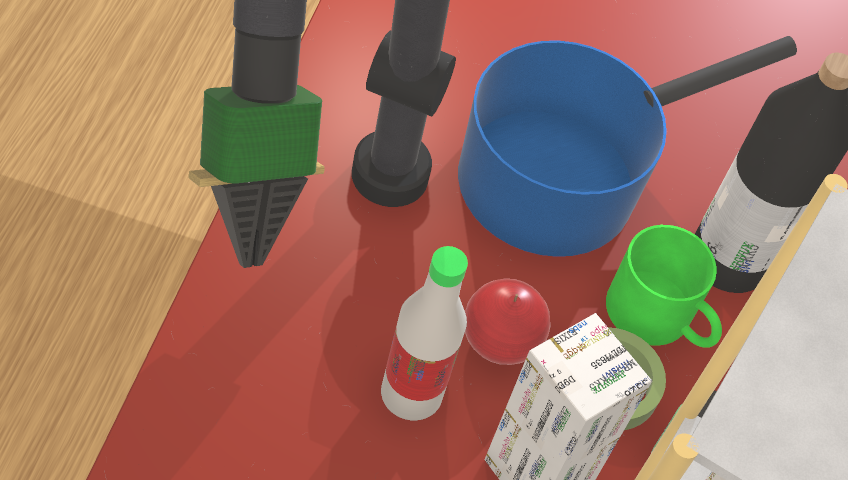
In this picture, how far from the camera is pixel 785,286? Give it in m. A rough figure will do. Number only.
0.6

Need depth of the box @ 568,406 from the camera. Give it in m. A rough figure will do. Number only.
1.1

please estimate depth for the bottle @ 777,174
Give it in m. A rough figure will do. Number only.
1.3

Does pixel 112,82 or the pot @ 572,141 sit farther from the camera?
pixel 112,82

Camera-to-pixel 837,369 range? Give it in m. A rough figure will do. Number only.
0.6

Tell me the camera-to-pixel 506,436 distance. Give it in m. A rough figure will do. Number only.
1.3

